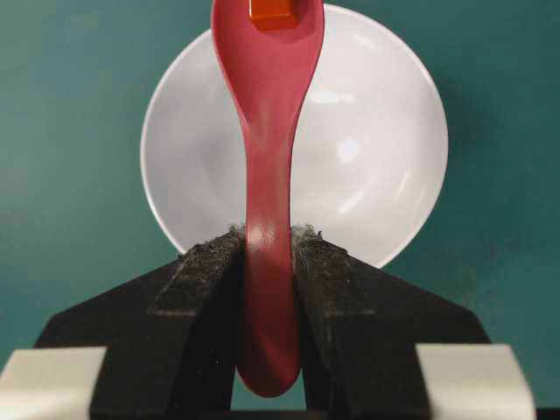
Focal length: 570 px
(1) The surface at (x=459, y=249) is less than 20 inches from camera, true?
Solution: yes
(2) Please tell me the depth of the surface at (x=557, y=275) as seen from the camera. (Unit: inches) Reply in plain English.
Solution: Its depth is about 12.5 inches.
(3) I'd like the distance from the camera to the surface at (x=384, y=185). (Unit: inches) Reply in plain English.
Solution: It's roughly 12.4 inches from the lens.
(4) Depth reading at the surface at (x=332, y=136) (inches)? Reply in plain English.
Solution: Approximately 13.5 inches.
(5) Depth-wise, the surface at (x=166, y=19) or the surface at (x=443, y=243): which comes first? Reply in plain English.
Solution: The surface at (x=443, y=243), it seems.
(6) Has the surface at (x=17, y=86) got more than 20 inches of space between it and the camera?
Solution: no
